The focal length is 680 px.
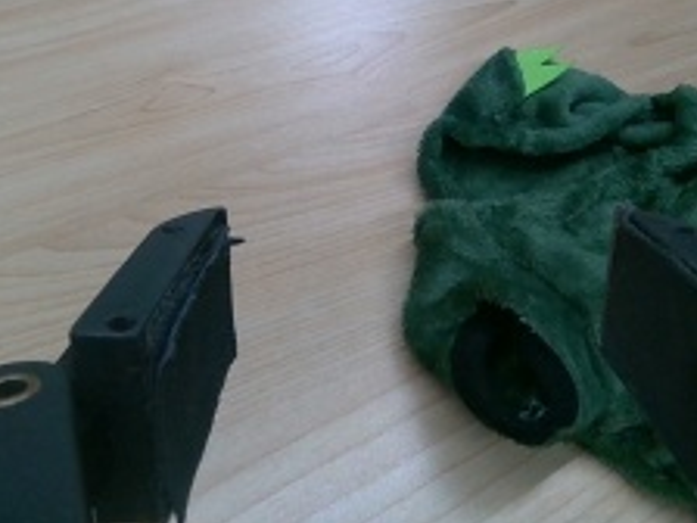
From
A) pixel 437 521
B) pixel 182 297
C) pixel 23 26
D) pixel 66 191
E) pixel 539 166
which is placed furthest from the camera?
pixel 23 26

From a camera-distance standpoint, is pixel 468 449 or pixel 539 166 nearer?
pixel 468 449

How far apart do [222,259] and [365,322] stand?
0.141 meters

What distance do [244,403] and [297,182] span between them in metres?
0.091

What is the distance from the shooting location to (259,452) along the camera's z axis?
0.203 m

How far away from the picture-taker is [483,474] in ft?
0.679

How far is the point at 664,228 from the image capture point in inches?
3.53

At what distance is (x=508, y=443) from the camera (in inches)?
8.38

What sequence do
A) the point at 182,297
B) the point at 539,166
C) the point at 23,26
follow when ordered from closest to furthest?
the point at 182,297
the point at 539,166
the point at 23,26

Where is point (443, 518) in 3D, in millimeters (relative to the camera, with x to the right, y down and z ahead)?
(27, 73, 198)

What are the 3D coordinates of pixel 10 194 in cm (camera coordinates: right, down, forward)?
(-12.3, -2.5, 24.5)

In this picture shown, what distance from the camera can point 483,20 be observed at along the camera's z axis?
1.099 feet

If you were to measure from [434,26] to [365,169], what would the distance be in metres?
0.105

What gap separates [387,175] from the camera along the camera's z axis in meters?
0.269

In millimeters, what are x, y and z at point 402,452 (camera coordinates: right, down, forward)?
(16, 57, 208)

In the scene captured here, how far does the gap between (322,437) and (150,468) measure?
13.9 cm

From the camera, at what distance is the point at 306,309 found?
23.2 centimetres

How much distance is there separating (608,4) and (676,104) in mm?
112

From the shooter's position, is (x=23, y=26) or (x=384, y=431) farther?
(x=23, y=26)

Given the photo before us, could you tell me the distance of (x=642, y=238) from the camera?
8.9 cm

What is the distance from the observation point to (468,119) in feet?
0.887

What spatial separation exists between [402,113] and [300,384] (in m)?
0.133

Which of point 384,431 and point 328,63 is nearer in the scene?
point 384,431
